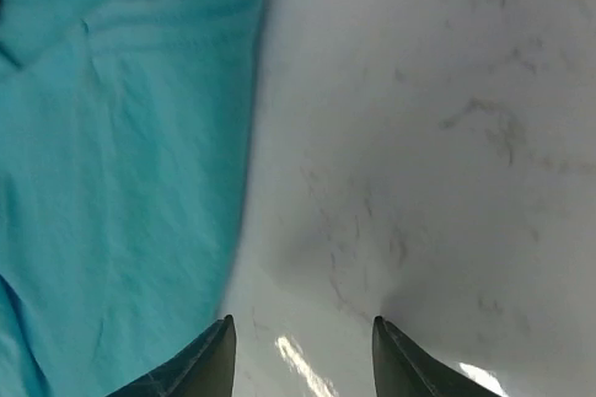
Is the cloth @ (82, 128) leftward or rightward of the gripper? Tell me briefly.

Measured against the claw, the cloth @ (82, 128) lies left.

How far past the fingertips, in the pointing direction, is the cloth @ (82, 128) (cm)? Answer in a sentence.

Only counting the approach direction, the cloth @ (82, 128) is forward of the fingertip plane by 6.9 cm.

